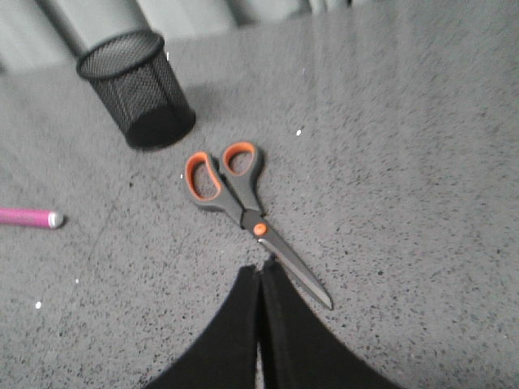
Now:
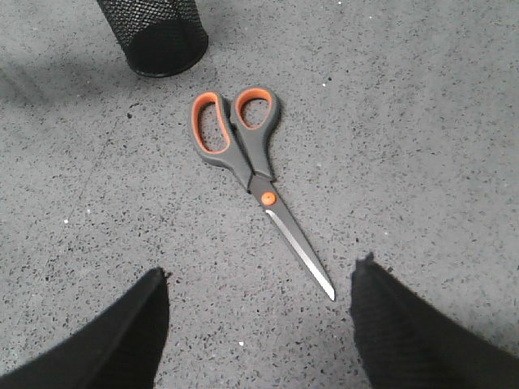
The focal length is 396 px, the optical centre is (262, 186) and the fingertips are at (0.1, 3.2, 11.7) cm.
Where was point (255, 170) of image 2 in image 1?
[245, 208]
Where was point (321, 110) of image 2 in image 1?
[299, 152]
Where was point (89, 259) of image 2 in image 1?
[100, 311]
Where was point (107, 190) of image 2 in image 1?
[113, 249]
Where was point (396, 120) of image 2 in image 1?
[364, 149]
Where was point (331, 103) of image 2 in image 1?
[306, 145]
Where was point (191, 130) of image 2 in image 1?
[186, 186]
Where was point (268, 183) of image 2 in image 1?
[258, 217]
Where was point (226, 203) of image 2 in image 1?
[223, 240]
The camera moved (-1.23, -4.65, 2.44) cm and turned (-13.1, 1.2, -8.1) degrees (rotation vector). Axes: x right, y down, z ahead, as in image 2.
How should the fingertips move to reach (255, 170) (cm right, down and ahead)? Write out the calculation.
Same point in image 1: (245, 208)
Lens distortion: small
Corrected for the turn = (245, 208) rotated by (13.1, -1.2, 8.1) degrees = (240, 114)
Shift in y = 114 − 170 = -56 px
Pixels from centre = 114 − 186 = -72 px
Depth = (focal length × move down − pixels from centre × move ahead) / shift = (396 × (-4.65) − (-72) × 2.44) / (-56) = (-1841.4 − (-175.68)) / (-56) = -1665.72 / (-56) = 29.7 cm
Right of the camera = (x − centre x) × depth / focal length = (255 − 262) × 29.7 / 396 = -0.5 cm
Down from the camera = (y − centre y) × depth / focal length = (170 − 186) × 29.7 / 396 = -1.2 cm
Offset = (right, down, depth) − fingertips = (-0.5, -1.2, 29.7) − (0.1, 3.2, 11.7) = (-0.6, -4.4, 18.0) cm
Would closing now pinch that exact spot? no
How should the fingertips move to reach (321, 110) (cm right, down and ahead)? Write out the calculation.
Same point in image 1: (299, 152)
Lens distortion: small
Corrected for the turn = (299, 152) rotated by (13.1, -1.2, 8.1) degrees = (303, 63)
Shift in y = 63 − 110 = -47 px
Pixels from centre = 63 − 186 = -123 px
Depth = (focal length × move down − pixels from centre × move ahead) / shift = (396 × (-4.65) − (-123) × 2.44) / (-47) = (-1841.4 − (-300.12)) / (-47) = -1541.28 / (-47) = 32.8 cm
Right of the camera = (x − centre x) × depth / focal length = (321 − 262) × 32.8 / 396 = 4.9 cm
Down from the camera = (y − centre y) × depth / focal length = (110 − 186) × 32.8 / 396 = -6.3 cm
Offset = (right, down, depth) − fingertips = (4.9, -6.3, 32.8) − (0.1, 3.2, 11.7) = (4.8, -9.5, 21.1) cm
Would closing now pinch that exact spot? no
